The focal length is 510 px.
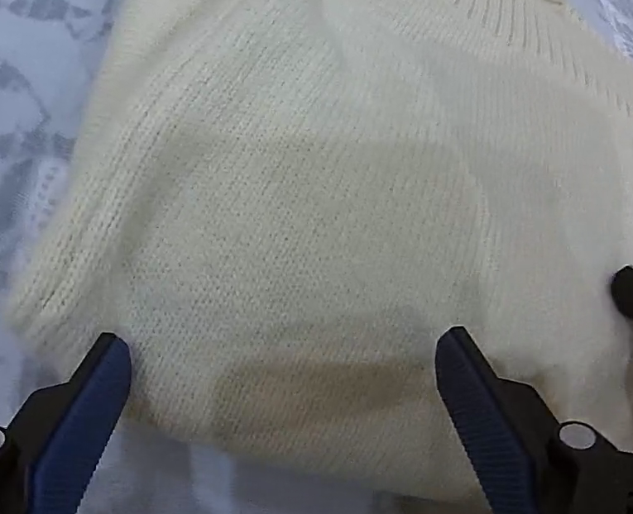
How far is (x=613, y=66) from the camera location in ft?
0.818

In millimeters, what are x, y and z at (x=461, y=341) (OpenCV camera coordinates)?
(34, 20, 114)

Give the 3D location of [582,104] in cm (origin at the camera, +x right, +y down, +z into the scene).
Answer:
(12.7, -6.8, 20.9)

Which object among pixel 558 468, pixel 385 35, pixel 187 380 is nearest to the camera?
pixel 558 468

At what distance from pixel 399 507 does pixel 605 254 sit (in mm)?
121

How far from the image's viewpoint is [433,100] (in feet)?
0.558

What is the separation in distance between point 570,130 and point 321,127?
0.394ft

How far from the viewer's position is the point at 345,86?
15.6cm

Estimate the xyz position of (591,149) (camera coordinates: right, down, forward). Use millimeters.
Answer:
(122, -44, 197)

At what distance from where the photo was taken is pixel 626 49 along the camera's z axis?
305 millimetres

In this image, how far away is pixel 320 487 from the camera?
0.486 feet

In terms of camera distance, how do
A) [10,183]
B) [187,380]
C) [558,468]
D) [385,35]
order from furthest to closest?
[385,35]
[10,183]
[187,380]
[558,468]

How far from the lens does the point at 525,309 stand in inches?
6.17

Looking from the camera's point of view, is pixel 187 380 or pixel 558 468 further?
pixel 187 380

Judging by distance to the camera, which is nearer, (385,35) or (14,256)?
(14,256)

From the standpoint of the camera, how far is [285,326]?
0.131 meters

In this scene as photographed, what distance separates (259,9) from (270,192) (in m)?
0.064

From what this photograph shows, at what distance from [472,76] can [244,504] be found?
0.172 meters

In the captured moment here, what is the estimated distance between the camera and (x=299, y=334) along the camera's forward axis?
0.132 meters

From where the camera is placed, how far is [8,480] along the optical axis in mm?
66

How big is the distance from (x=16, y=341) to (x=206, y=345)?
0.203ft

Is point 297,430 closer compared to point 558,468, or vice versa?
point 558,468

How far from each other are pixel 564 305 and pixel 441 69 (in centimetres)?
9.8
